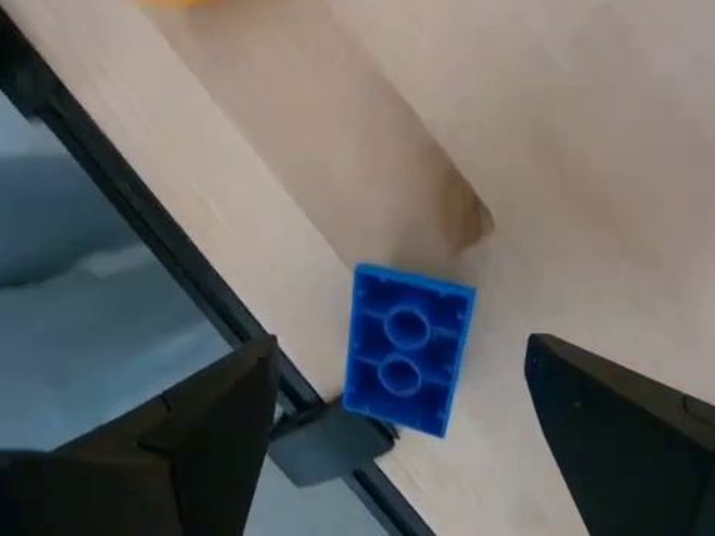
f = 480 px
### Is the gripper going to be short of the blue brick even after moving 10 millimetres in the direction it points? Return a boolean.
True

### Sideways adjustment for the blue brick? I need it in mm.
4 right

